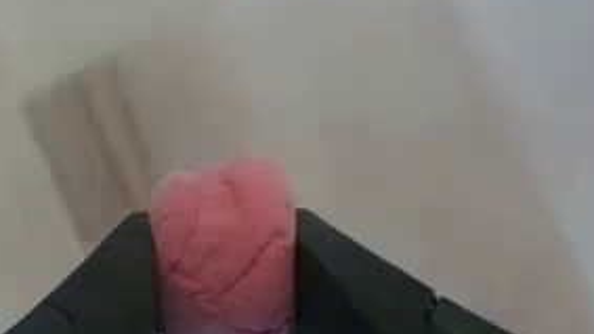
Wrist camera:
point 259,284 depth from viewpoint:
9 centimetres.
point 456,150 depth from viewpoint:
14 centimetres.
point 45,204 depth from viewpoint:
14 centimetres.
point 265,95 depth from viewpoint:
14 centimetres.
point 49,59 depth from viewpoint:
13 centimetres.
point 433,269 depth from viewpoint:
14 centimetres.
